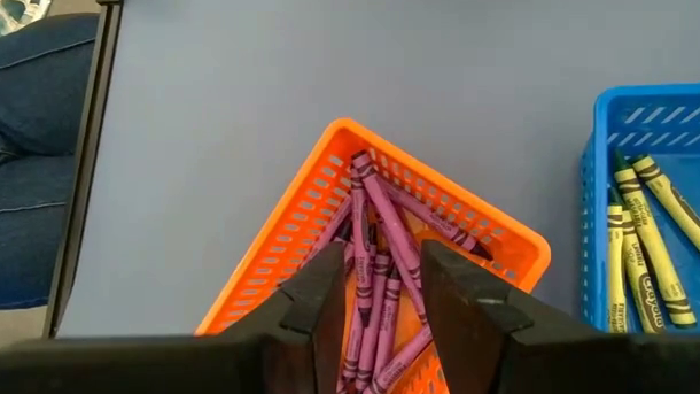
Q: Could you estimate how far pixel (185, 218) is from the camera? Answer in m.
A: approximately 0.261 m
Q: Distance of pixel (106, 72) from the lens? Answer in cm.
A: approximately 29.2 cm
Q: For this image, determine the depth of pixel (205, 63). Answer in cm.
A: approximately 27.1 cm
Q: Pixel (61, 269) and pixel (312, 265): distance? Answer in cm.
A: approximately 29.2 cm
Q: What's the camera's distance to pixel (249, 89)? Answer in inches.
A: approximately 10.2 in
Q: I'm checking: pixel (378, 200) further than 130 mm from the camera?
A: yes
